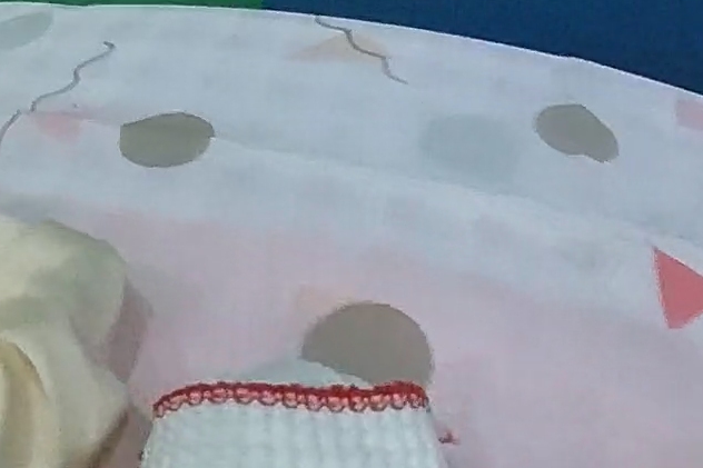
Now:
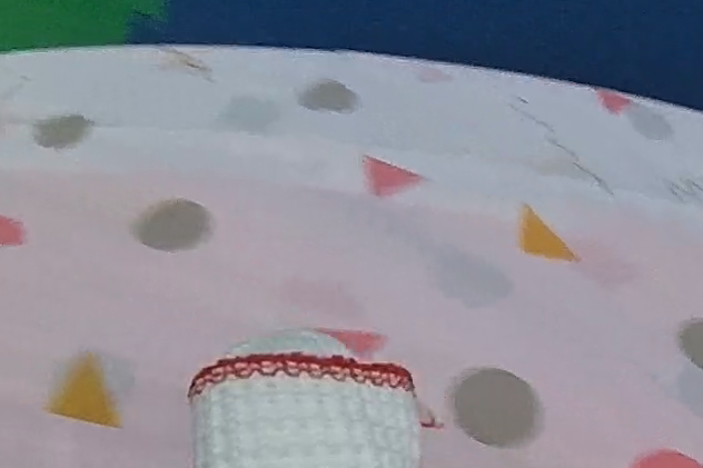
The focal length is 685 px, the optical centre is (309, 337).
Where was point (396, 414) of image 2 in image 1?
moved
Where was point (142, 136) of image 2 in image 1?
[298, 165]
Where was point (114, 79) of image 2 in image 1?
[246, 61]
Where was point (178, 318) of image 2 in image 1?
out of view
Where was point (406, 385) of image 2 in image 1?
moved
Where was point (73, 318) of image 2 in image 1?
out of view
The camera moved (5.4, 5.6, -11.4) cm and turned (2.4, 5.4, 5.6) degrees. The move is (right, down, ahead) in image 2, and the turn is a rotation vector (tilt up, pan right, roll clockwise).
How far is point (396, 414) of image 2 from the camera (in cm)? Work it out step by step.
In image 1: it moved, so can't triangulate
Estimated depth ≈ 11.3 cm
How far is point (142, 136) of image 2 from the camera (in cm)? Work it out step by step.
In image 1: (298, 165)
Lens distortion: too large to triangulate
Estimated depth ≈ 31.6 cm
